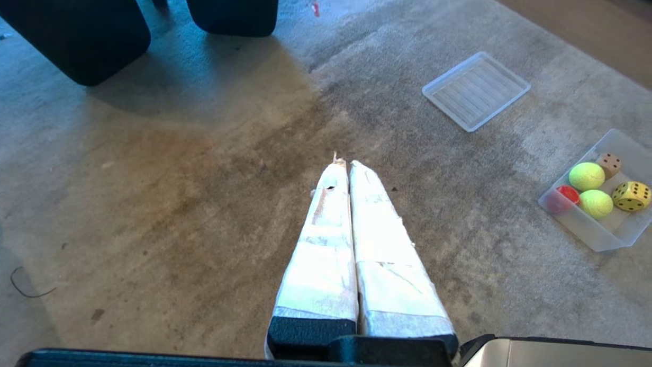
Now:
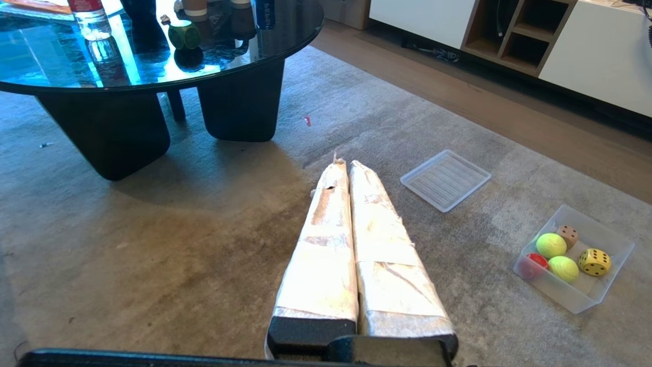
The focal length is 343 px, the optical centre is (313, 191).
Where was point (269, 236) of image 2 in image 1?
[270, 156]
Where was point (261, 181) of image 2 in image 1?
[260, 88]
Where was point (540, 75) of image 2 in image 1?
out of view
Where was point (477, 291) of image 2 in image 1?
[494, 224]
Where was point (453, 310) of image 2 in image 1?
[466, 246]
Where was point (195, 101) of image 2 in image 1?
out of view
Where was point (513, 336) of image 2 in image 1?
[526, 273]
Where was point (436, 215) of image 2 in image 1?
[460, 135]
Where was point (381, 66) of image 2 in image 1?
out of view
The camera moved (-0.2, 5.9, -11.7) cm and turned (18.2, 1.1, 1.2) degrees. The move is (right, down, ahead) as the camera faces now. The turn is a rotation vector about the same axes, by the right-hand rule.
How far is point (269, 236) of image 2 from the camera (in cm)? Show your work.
Same point in image 1: (270, 156)
Lens distortion: small
Without the rotation = (270, 156) rotated by (-18.2, -1.1, -1.2) degrees = (263, 267)
Parallax in y = 267 - 236 = 31 px
Pixels from centre = 267 - 191 = 76 px
Depth = (focal length * move down - pixels from centre * move ahead) / parallax = (343 * 5.9 - 76 * (-11.7)) / 31 = (2023.7 - (-889.2)) / 31 = 2912.9 / 31 = 94.0 cm
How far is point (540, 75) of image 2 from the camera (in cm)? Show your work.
Same point in image 1: out of view, so can't triangulate
Estimated depth ≈ 146.5 cm
